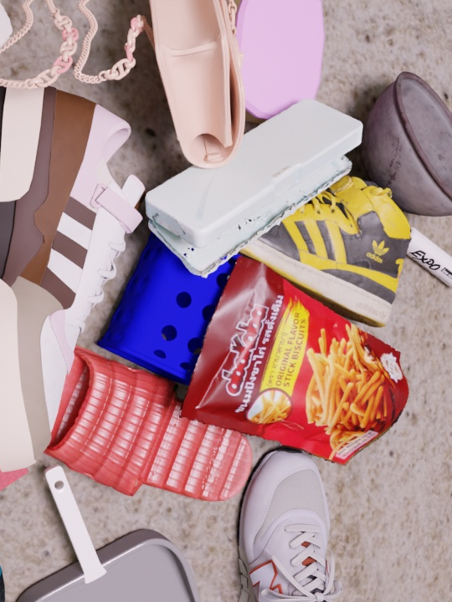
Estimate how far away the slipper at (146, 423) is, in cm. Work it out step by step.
Opposite edges: (60, 403), (249, 474)
True size parallel to the image plane ≈ 17.2 cm
Size in pixels = √((249 - 60)² + (474 - 403)²) = 202 px
Focal length ≈ 770 px
Depth = focal length · true size / size in pixels = 770 · 17.2 / 202 = 65.6 cm
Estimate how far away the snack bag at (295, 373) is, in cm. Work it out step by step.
Opposite edges: (205, 334), (406, 400)
True size parallel to the image plane ≈ 18.2 cm
Size in pixels = √((406 - 205)² + (400 - 334)²) = 212 px
Depth = focal length · true size / size in pixels = 770 · 18.2 / 212 = 66.1 cm
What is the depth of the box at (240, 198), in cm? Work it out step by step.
Opposite edges: (163, 243), (343, 114)
True size parallel to the image plane ≈ 18.0 cm
Size in pixels = √((343 - 163)² + (243 - 114)²) = 221 px
Depth = focal length · true size / size in pixels = 770 · 18.0 / 221 = 62.7 cm
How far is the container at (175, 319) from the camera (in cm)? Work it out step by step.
Opposite edges: (235, 256), (185, 385)
True size parallel to the image plane ≈ 11.7 cm
Size in pixels = √((235 - 185)² + (385 - 256)²) = 138 px
Depth = focal length · true size / size in pixels = 770 · 11.7 / 138 = 65.3 cm
